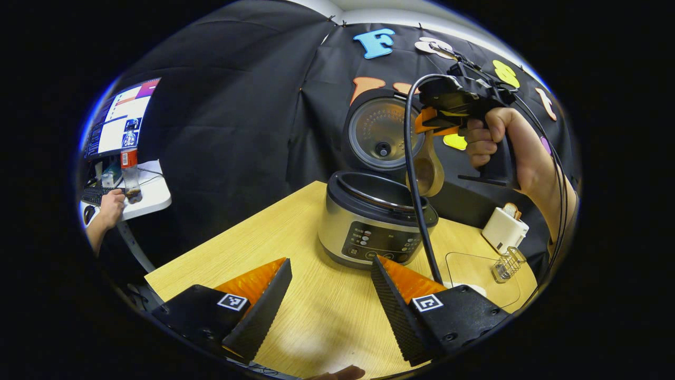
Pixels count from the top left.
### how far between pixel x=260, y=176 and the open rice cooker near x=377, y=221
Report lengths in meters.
About 0.696 m.

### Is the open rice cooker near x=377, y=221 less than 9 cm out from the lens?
Nope.

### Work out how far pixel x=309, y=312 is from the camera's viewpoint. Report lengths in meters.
About 0.155 m.

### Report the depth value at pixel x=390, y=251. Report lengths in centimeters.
About 21.6 cm.

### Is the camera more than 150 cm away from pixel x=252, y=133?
Nope.

